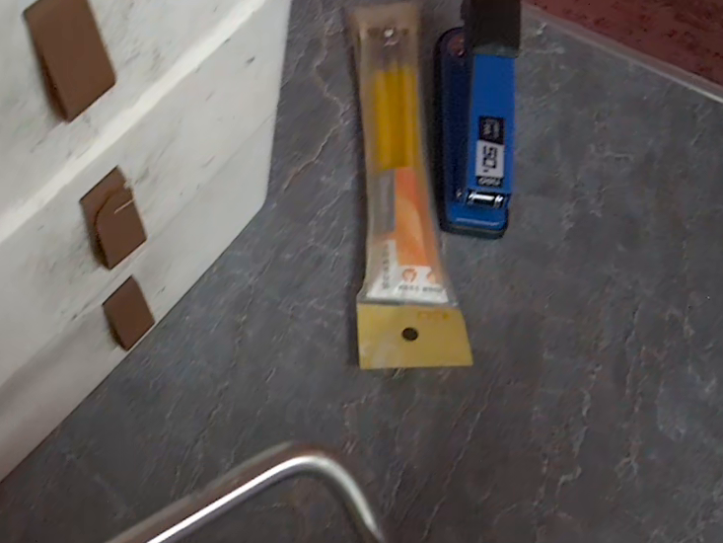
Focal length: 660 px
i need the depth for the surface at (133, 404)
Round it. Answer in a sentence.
In camera coordinates, the surface at (133, 404) has a depth of 13 inches.
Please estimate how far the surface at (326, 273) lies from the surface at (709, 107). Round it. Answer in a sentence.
Measured in 3D, the distance from the surface at (326, 273) to the surface at (709, 107) is 10 inches.
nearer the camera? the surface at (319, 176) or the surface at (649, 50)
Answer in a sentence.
Of the surface at (319, 176) and the surface at (649, 50), the lower depth value goes to the surface at (319, 176).
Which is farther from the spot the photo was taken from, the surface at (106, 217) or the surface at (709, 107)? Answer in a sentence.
Between the surface at (709, 107) and the surface at (106, 217), the one that lies farther from the camera is the surface at (709, 107).
